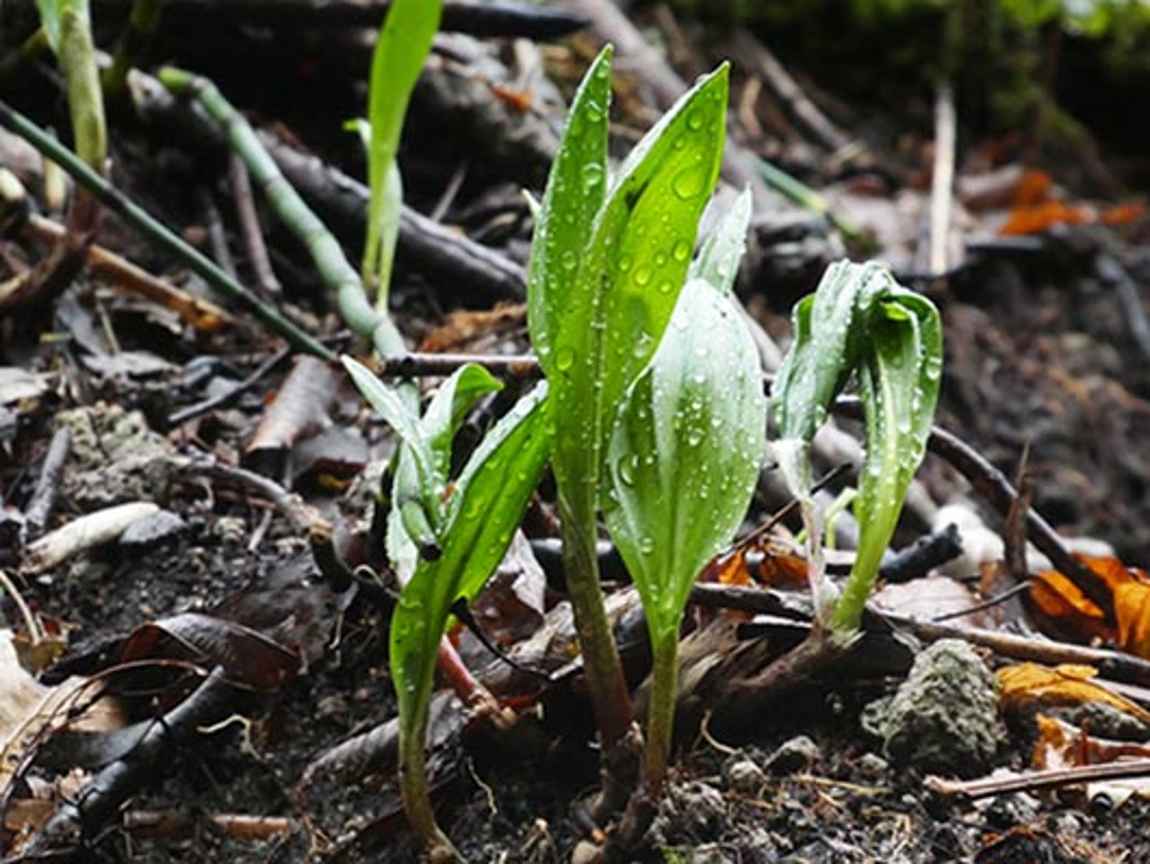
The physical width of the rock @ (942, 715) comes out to 2.1cm.
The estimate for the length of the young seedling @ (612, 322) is 10.9cm.
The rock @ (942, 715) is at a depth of 35.1cm.
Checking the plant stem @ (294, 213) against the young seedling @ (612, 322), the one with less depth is the young seedling.
